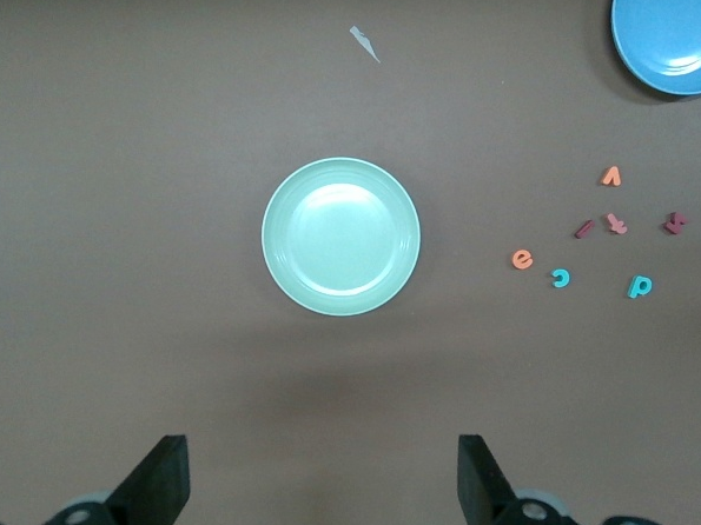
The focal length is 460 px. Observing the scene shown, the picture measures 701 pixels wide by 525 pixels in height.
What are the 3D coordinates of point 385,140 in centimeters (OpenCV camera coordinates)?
(4.5, -15.5, 58.5)

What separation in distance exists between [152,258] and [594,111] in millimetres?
603

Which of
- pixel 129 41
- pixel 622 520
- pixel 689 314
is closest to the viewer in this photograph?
pixel 622 520

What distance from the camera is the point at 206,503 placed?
2.058ft

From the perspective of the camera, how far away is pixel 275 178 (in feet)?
1.921

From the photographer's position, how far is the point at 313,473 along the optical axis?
627 millimetres

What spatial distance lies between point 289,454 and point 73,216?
42.5cm

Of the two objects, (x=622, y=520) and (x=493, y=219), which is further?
(x=493, y=219)

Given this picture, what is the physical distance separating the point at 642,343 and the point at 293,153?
53.9 centimetres

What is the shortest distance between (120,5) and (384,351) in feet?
1.787

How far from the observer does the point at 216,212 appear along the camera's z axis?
588 mm

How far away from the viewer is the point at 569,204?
59.9cm

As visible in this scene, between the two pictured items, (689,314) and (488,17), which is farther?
(689,314)

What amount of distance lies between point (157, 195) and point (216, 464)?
0.371 metres

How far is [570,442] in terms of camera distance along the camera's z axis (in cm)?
63.3

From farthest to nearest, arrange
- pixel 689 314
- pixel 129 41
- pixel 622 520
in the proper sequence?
pixel 689 314 > pixel 129 41 > pixel 622 520

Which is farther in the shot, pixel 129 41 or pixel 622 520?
pixel 129 41

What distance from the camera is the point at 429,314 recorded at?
0.609m

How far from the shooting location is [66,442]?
2.011ft

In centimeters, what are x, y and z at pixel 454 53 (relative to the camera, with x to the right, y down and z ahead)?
(13.0, -26.3, 57.6)

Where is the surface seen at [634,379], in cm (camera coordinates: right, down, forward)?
(39.7, 16.4, 62.7)

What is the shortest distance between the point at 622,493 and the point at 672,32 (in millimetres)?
629

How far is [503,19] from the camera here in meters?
0.574
